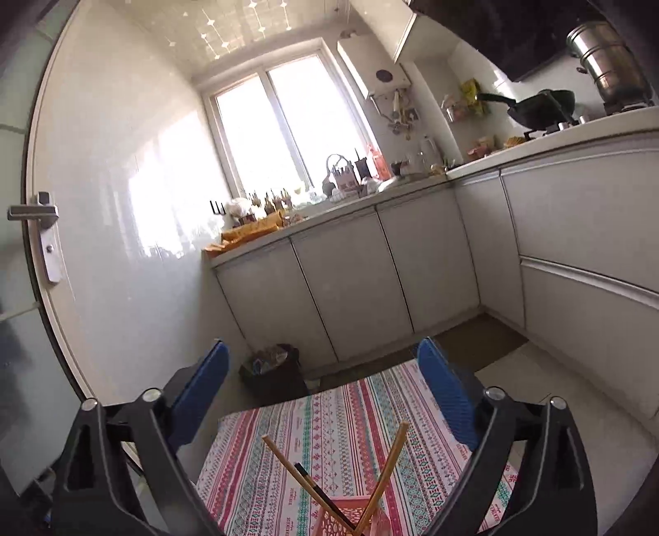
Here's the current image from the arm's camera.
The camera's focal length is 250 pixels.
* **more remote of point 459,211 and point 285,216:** Point 285,216
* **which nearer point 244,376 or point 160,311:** Point 160,311
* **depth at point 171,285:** 782 mm
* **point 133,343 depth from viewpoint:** 504 mm
